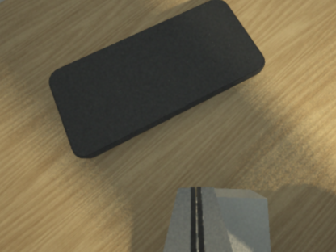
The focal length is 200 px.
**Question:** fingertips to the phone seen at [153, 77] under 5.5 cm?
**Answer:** No

